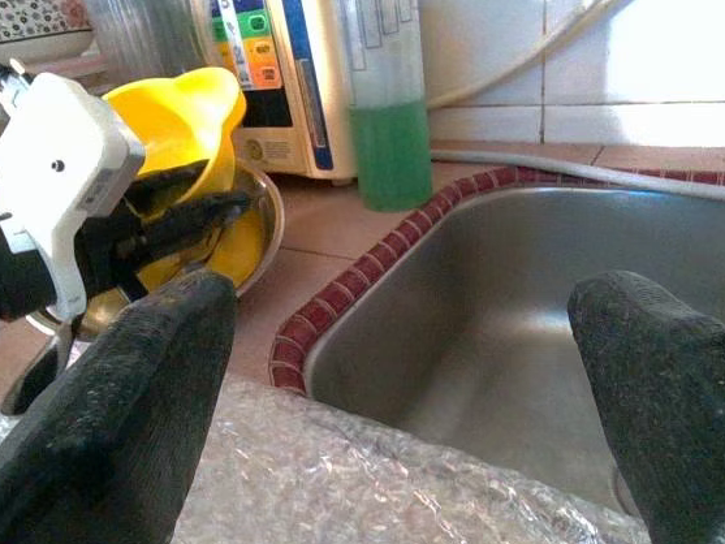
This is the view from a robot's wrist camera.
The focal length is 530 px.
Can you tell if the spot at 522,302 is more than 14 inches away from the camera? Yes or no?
yes

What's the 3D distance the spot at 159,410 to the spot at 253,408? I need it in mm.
145 millimeters

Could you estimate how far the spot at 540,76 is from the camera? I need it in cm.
49.4 centimeters

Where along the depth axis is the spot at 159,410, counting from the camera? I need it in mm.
68 millimeters

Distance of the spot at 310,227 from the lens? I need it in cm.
41.8 centimeters

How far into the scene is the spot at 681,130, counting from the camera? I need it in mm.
454 millimeters

